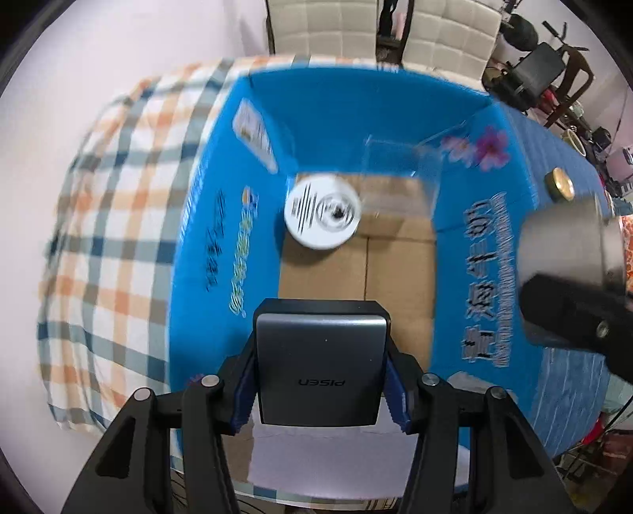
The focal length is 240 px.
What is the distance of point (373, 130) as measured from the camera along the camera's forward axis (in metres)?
0.21

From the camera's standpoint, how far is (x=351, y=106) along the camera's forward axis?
19.4 centimetres

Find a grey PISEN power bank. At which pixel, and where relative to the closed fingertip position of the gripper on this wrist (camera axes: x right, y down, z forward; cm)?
[320,367], offset (0.1, 0.4, -4.1)

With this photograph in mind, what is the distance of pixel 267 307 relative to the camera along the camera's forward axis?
9.7 cm

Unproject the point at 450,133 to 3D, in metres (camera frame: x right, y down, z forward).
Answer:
(0.140, -0.144, 0.201)

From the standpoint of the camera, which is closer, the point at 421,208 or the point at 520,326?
the point at 520,326

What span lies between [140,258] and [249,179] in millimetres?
199

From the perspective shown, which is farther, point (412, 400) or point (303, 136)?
point (303, 136)

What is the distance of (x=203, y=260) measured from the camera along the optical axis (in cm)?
15.4

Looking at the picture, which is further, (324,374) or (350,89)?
(350,89)

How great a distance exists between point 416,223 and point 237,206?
0.606ft

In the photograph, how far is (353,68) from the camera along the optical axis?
0.530 feet

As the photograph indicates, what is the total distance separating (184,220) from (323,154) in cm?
16.7

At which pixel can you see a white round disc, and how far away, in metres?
[323, 211], 0.212 metres

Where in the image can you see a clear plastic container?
[400,169]

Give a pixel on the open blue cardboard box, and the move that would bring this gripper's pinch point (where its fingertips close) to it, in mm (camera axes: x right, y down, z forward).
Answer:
[328, 110], offset (10, -189, 70)

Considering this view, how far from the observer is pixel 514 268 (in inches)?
6.04

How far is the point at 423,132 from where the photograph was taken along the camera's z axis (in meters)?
0.21

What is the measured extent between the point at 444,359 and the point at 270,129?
292 millimetres

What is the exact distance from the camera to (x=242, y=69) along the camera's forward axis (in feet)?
1.02

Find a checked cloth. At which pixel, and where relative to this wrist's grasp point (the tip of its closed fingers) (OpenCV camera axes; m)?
[115, 221], offset (-0.306, -0.107, 0.134)

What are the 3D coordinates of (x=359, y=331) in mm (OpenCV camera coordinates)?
(16, 24, 90)
